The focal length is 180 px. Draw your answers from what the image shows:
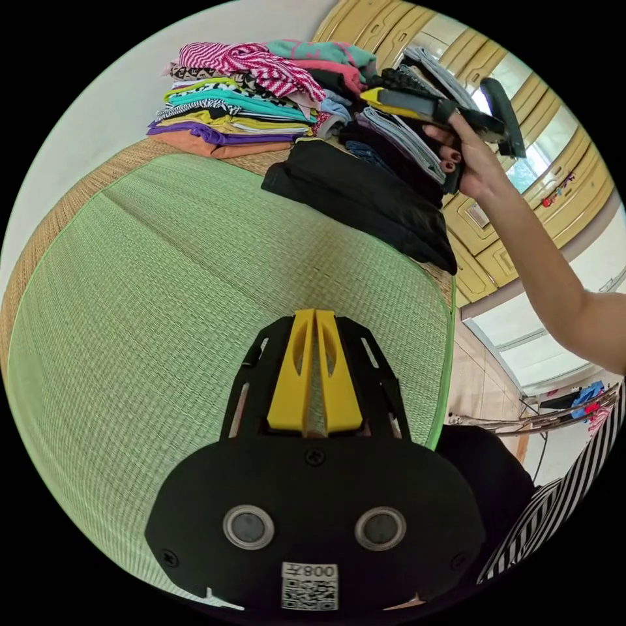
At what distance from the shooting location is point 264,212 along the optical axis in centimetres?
19.9

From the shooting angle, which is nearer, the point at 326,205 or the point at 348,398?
the point at 348,398

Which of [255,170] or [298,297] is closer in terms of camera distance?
[298,297]

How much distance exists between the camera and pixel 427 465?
4.1cm

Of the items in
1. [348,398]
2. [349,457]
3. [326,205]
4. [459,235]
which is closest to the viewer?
[349,457]

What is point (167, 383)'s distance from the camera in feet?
0.398

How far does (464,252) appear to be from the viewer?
2.737 feet

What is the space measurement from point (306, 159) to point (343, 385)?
370 millimetres

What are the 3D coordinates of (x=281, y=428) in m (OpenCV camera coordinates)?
(-0.013, 0.041, 0.061)

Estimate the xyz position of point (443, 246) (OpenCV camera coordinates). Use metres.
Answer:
(0.229, -0.132, 0.270)

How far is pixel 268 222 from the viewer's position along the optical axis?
0.195m

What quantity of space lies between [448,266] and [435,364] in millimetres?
193

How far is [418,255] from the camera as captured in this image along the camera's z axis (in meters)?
0.262

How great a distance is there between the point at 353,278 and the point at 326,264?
0.114 feet

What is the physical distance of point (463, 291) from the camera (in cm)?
103.5

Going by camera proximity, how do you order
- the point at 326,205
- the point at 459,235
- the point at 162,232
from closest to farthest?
the point at 162,232 < the point at 326,205 < the point at 459,235

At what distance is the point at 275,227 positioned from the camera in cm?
19.5

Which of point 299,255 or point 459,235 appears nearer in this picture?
point 299,255

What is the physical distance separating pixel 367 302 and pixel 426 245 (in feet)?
0.574

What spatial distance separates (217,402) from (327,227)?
23.3 cm

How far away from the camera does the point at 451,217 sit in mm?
729

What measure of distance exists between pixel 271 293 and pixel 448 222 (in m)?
1.085

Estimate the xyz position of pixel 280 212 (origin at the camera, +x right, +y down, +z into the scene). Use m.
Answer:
(-0.045, -0.135, 0.208)
